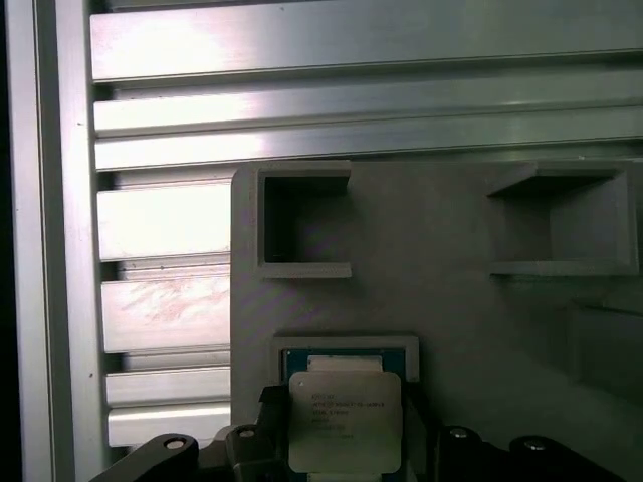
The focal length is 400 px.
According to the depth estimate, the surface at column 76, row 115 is 18 centimeters from the camera.
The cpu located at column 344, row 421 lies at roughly 15 centimeters from the camera.
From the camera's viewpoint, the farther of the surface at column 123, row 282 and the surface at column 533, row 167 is the surface at column 123, row 282.
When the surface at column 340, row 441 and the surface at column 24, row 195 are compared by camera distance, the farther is the surface at column 24, row 195.
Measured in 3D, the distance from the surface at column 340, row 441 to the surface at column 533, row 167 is 12 centimeters.
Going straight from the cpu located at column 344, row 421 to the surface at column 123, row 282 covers 11 centimeters.
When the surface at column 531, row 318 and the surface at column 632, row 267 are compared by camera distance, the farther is the surface at column 531, row 318.
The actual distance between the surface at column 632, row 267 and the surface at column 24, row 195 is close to 24 centimeters.
